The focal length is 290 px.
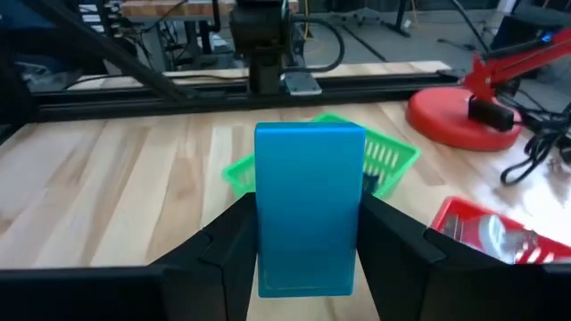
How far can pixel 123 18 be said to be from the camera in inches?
51.71

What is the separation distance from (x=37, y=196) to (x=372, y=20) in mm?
4884

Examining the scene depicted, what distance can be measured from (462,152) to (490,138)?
0.112 feet

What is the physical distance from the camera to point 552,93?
2.421 meters

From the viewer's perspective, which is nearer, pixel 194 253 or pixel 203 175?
pixel 194 253

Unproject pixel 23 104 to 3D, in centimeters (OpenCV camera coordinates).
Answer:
(-37.2, -7.9, 40.9)

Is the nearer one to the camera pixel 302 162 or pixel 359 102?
pixel 302 162

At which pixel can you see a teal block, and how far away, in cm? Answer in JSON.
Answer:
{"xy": [309, 209], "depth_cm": 9.9}

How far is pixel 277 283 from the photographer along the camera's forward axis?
0.349 feet

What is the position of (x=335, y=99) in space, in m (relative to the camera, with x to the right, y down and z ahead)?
(0.080, -0.098, 0.469)

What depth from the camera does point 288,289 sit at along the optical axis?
0.352ft

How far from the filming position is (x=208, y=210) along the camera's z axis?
0.943 ft

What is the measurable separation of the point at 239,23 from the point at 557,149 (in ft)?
1.418

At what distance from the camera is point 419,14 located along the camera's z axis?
4336 millimetres

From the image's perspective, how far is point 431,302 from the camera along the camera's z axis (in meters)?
0.059

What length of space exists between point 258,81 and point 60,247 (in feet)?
1.027

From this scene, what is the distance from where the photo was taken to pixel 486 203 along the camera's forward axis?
29.6 centimetres

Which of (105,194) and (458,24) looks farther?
(458,24)
